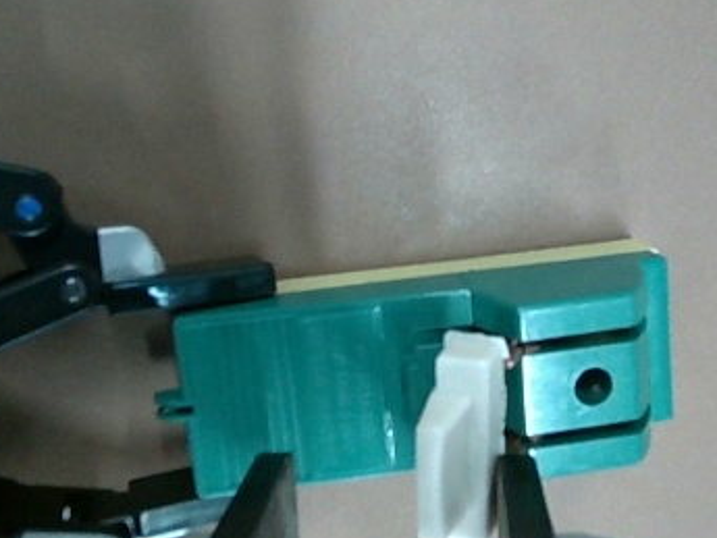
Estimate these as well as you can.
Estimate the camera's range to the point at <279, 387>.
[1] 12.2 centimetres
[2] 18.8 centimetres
[2] 18.8 centimetres
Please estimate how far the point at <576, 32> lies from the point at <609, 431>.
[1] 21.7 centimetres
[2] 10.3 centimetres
[2] 10.3 centimetres
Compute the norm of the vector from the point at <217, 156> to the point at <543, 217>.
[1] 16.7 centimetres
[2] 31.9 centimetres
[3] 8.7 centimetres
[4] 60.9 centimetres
[3] 8.7 centimetres
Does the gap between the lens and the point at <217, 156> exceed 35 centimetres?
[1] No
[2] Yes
[1] No
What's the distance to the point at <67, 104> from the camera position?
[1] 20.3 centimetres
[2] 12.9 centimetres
[1] 20.3 centimetres
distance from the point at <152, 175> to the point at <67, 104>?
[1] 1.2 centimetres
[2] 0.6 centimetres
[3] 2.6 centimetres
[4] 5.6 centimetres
[3] 2.6 centimetres
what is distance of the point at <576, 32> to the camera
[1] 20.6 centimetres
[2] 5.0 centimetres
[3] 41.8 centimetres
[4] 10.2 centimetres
[1] 20.6 centimetres
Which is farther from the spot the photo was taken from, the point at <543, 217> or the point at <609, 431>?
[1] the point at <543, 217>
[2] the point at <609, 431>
[1] the point at <543, 217>
